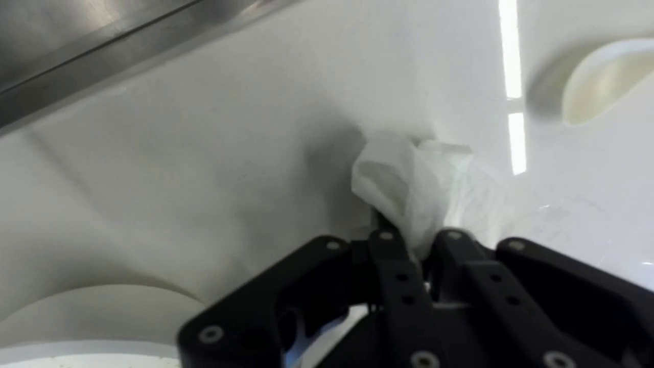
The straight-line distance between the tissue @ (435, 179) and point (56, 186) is 14.6 cm.
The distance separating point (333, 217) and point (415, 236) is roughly 6.0 cm.
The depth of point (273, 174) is 16.5 cm.
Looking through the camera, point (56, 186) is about 14.6 cm away.
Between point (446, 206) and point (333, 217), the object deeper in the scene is point (333, 217).
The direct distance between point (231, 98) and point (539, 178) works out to 16.3 cm.
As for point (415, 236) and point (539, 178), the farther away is point (539, 178).
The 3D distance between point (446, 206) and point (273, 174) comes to 7.4 cm.
